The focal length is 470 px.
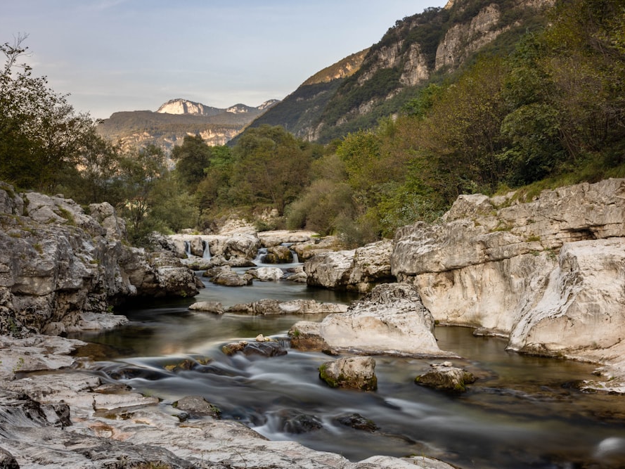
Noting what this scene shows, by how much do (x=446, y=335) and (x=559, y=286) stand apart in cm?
403

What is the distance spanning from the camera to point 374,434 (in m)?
7.89

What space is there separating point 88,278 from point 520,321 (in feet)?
43.0

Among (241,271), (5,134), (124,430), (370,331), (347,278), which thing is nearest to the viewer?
(124,430)

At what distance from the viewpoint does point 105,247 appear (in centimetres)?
1785

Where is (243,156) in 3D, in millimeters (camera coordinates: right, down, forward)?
(-10998, -12496, 74986)

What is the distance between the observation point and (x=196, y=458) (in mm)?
5134

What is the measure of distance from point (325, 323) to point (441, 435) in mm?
6602

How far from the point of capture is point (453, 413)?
28.3 feet

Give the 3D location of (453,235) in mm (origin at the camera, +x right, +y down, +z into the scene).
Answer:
(5238, 26, 17195)

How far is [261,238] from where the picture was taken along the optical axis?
142 feet

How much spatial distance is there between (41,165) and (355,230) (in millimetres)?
19018

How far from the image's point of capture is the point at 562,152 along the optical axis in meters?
17.2

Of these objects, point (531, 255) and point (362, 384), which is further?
point (531, 255)

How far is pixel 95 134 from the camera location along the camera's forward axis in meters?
31.6

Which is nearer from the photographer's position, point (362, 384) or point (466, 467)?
point (466, 467)

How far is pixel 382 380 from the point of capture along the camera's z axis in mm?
10667

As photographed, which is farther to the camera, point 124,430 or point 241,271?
point 241,271

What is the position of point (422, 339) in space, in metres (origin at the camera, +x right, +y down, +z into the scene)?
(3.07, 2.93, 12.94)

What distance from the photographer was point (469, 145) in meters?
24.2

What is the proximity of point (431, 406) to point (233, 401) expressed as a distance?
3952 millimetres

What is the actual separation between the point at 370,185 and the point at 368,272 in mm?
16303

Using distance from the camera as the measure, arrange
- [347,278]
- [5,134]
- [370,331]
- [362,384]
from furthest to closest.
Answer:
1. [347,278]
2. [5,134]
3. [370,331]
4. [362,384]
